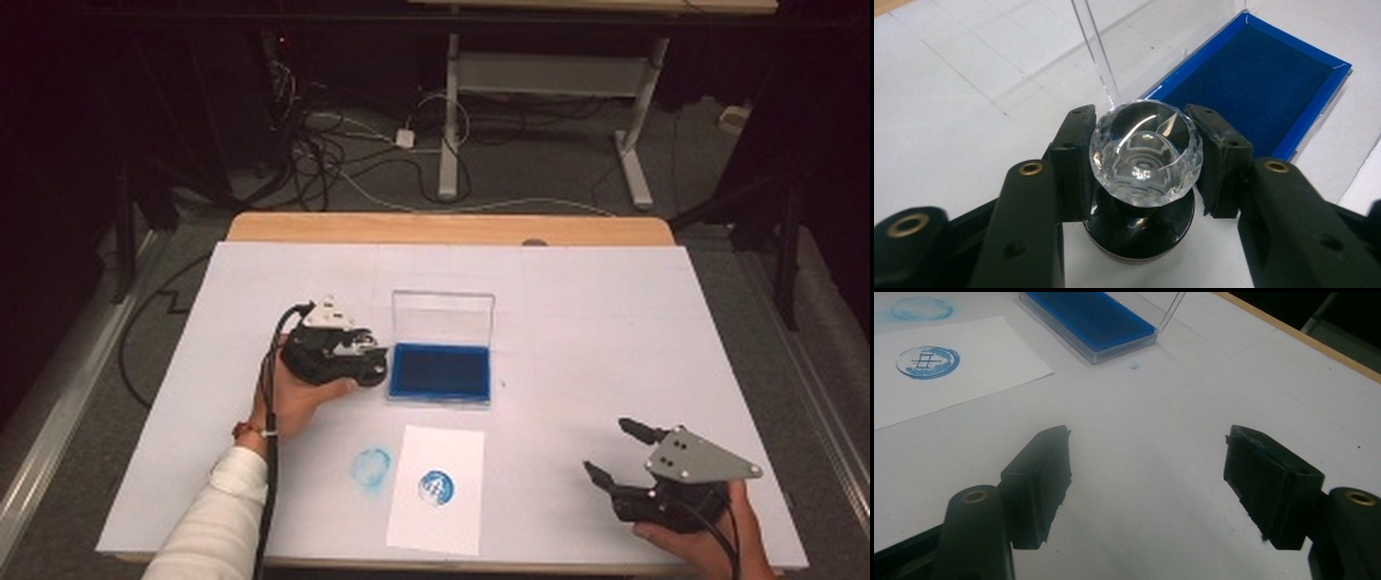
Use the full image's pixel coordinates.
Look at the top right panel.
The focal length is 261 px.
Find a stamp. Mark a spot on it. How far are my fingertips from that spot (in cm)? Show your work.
Where the fingertips would meet: at (1139, 132), depth ≈ 10.8 cm
Stamp: at (1145, 151), depth ≈ 9.0 cm
Ahead = object depth − fingertip depth = 9.0 − 10.8 = -1.8 cm
Right of the fingertips ≈ 0.2 cm
Down from the fingertips ≈ 0.7 cm
Distance = √(ahead² + right² + down²) = √((-1.8)² + 0.2² + 0.7²) = 1.9 cm
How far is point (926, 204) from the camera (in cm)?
13.4
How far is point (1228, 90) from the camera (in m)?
0.160
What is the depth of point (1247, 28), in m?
0.191
